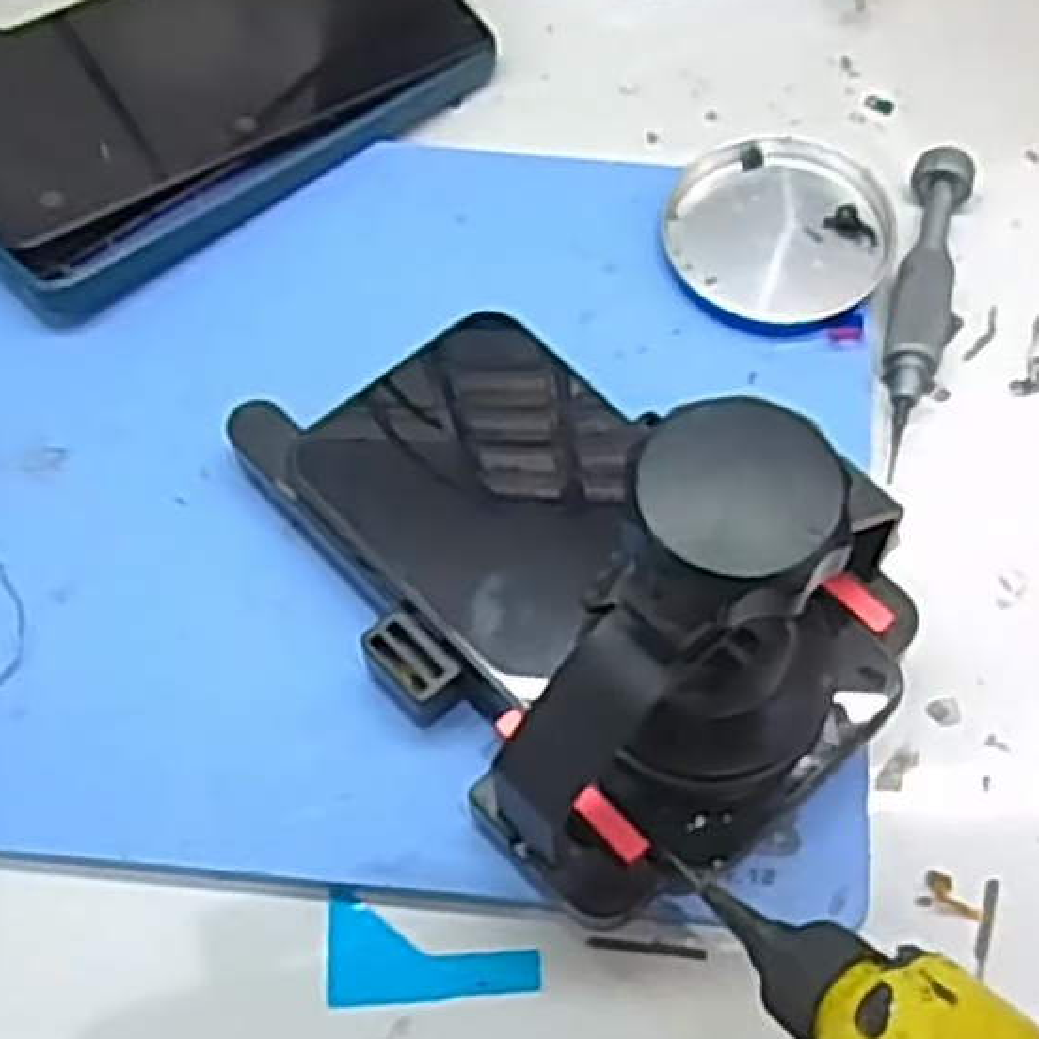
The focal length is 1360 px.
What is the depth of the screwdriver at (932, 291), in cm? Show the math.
Edge pixels: (933, 147), (890, 480)
Real size parallel to the image plane ~ 9.4 cm
Size in the image = sqrt((933 - 890)**2 + (480 - 147)**2) = 336 px
Distance = focal length * real size / size in the image = 1360 * 9.4 / 336 = 38.0 cm
